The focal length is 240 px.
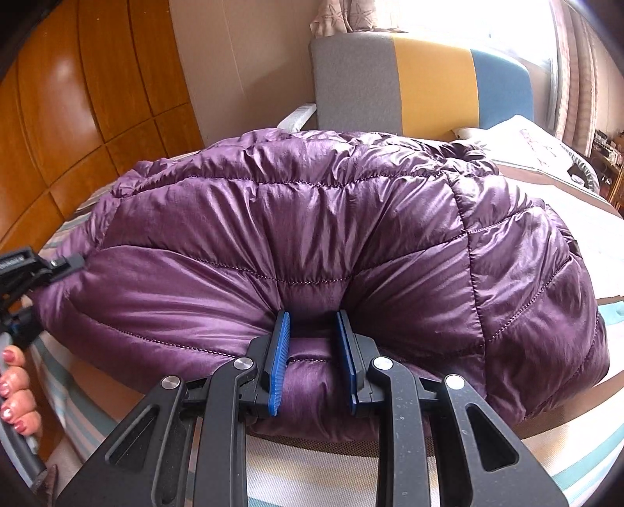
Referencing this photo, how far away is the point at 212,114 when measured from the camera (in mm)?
1315

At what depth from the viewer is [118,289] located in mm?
99

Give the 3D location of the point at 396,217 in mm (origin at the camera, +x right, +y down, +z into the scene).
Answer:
(41, -20, 110)

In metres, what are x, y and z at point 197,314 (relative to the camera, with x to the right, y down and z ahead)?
(-0.056, 0.027, 0.105)

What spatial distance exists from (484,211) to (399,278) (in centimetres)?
6.9

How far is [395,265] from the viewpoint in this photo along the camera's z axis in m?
0.10

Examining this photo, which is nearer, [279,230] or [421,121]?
[279,230]

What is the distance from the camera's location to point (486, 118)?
0.72m

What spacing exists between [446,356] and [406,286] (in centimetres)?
3.8

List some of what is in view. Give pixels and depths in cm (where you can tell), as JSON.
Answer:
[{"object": "folded purple puffer jacket", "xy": [332, 234], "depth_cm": 11.5}, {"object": "wooden wardrobe", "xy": [70, 117]}, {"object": "striped bed", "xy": [577, 218]}, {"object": "white pillow", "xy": [534, 144]}]

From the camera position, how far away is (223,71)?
1087 mm

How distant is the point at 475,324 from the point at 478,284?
2.0 cm

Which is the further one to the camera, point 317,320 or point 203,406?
point 317,320

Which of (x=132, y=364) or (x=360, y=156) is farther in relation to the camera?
(x=360, y=156)

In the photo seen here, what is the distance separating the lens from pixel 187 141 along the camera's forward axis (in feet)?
4.31

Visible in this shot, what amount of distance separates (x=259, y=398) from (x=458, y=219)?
0.12 m

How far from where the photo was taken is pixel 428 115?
0.81 metres

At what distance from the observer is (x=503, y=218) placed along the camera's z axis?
107 millimetres
